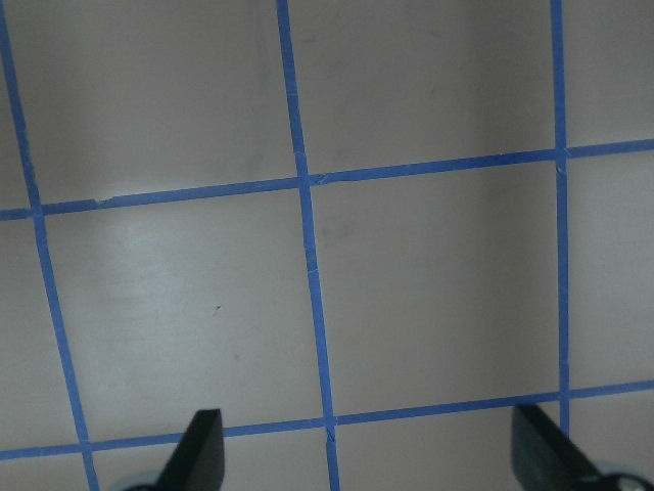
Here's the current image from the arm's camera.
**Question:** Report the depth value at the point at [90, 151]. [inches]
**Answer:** 17 in.

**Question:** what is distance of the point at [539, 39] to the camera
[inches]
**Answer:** 17 in.

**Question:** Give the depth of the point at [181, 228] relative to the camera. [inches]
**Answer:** 18 in.

